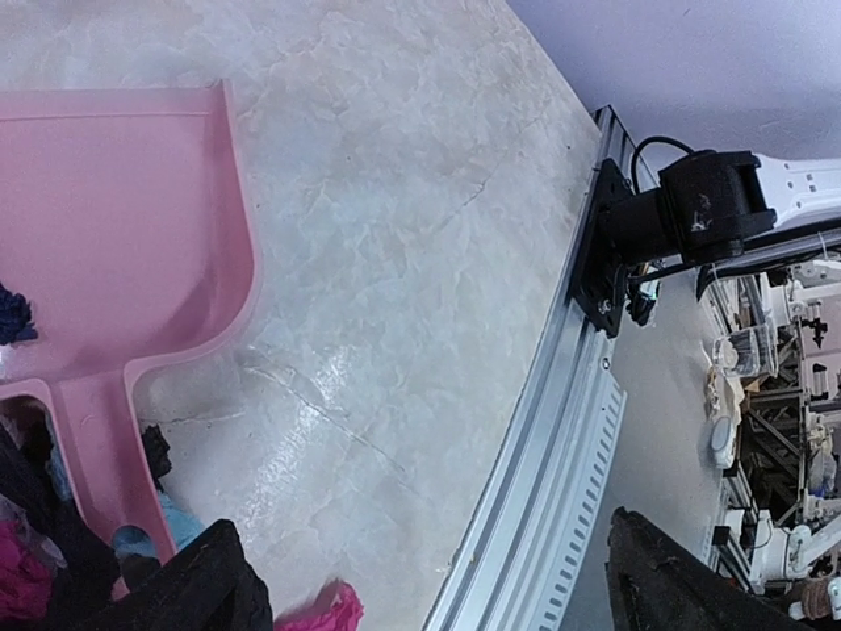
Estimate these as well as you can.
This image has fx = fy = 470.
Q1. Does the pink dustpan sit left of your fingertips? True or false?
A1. True.

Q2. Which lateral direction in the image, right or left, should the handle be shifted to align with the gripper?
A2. Right.

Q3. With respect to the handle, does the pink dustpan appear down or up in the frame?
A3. Up.

